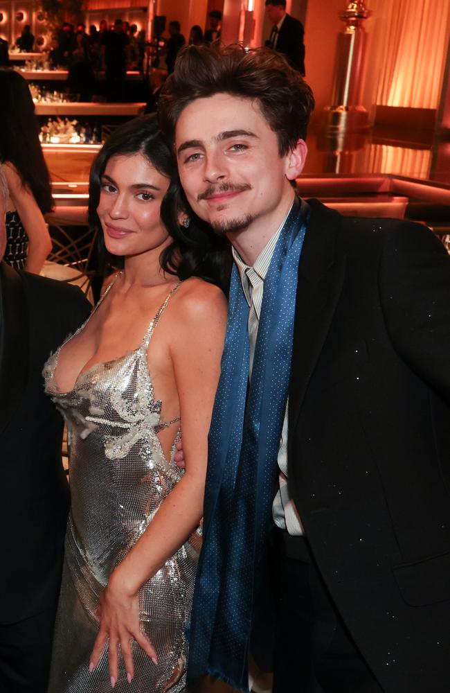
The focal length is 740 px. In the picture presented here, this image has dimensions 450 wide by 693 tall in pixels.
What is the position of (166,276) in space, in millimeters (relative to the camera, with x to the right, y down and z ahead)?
(-144, -172, 1810)

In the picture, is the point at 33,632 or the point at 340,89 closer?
the point at 33,632

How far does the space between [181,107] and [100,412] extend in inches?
27.3

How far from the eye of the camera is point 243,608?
1.64 meters

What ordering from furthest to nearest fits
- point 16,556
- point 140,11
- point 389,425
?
point 140,11 > point 16,556 > point 389,425

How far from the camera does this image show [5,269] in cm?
159

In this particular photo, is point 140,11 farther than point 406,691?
Yes

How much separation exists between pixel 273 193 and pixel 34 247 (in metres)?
2.24

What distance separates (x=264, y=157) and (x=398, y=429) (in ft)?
2.00

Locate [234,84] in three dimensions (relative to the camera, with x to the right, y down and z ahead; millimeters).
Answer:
(19, -533, 1501)

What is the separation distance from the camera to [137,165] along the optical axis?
172 centimetres

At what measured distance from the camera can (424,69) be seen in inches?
613

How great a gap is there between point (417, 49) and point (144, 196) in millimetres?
15845

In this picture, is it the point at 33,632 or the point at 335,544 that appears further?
the point at 33,632

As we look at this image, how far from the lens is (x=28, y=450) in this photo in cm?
157

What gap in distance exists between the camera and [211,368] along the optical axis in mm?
1628

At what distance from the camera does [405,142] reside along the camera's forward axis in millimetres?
13742

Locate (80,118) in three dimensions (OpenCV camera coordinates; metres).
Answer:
(-2.06, -3.24, 10.50)

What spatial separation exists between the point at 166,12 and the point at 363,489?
834 inches

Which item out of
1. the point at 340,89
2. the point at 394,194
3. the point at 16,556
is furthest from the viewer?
the point at 340,89

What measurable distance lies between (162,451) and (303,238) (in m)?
0.58

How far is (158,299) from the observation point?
1.76 m

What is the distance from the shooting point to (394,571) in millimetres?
1342
